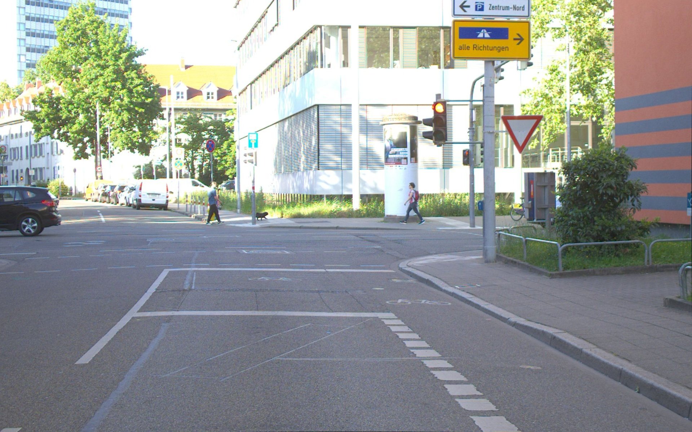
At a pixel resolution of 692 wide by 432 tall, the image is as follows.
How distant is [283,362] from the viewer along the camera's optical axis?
10870mm

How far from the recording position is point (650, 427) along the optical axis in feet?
26.6

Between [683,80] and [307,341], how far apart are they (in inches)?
636

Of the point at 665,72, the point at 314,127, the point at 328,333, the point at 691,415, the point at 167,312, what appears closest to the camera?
the point at 691,415

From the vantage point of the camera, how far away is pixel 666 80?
26.9 meters

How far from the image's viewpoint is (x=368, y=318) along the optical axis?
14943 mm

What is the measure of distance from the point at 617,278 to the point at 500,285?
6.02ft

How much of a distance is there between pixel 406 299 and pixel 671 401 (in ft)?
29.6

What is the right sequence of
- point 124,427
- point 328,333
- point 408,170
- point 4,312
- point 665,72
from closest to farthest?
1. point 124,427
2. point 328,333
3. point 4,312
4. point 665,72
5. point 408,170

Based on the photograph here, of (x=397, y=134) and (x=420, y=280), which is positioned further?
(x=397, y=134)

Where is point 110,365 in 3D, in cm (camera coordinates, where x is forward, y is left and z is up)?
(1061, 200, -132)

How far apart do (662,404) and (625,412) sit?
492 millimetres

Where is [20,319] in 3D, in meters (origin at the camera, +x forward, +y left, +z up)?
(15.22, 3.98, -1.32)

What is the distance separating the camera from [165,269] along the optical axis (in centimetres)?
2307

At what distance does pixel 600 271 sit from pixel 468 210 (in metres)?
32.8

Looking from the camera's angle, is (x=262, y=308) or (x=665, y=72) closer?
(x=262, y=308)

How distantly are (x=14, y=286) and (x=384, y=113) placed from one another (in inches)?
1571

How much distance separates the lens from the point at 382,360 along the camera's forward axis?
36.3 ft

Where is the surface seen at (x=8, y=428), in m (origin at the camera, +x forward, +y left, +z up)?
(8.01, 2.17, -1.40)

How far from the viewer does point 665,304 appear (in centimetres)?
1520

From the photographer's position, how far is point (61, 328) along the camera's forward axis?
13853mm

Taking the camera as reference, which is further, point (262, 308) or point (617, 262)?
point (617, 262)

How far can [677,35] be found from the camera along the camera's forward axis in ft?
86.5
